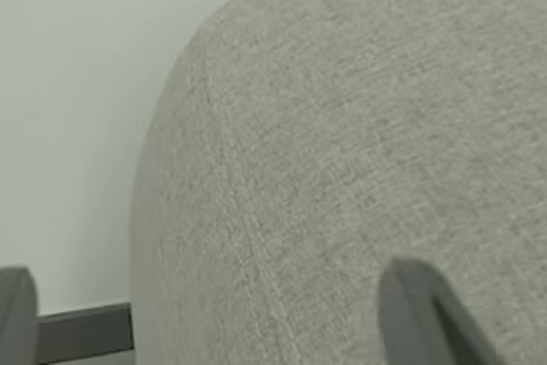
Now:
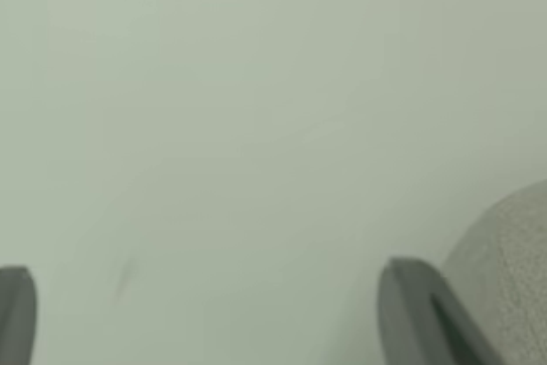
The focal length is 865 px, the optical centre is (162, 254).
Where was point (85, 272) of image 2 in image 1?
out of view
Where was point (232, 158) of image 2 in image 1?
out of view
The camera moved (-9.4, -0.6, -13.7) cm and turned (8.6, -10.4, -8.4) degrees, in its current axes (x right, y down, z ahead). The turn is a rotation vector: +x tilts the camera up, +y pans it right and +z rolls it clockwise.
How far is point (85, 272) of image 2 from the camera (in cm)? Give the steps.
Match in image 1: out of view, so can't triangulate
Estimated depth ~ 66.1 cm
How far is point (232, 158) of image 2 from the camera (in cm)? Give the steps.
Match in image 1: out of view, so can't triangulate
Estimated depth ~ 59.2 cm
